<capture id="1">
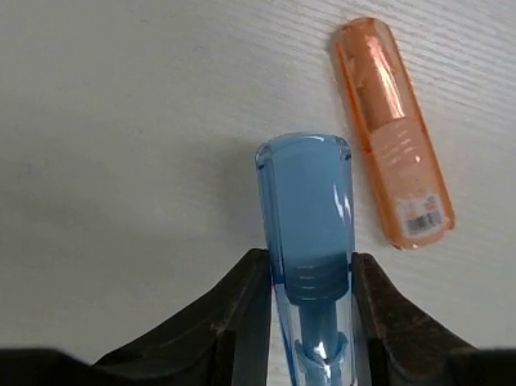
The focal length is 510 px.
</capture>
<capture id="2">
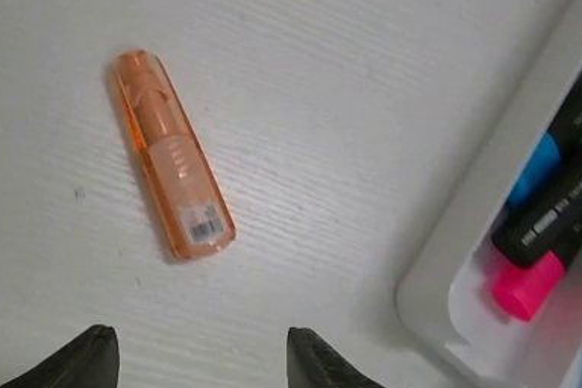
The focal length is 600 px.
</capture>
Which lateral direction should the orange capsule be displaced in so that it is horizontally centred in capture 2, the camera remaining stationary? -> right
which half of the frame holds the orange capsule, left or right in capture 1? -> right
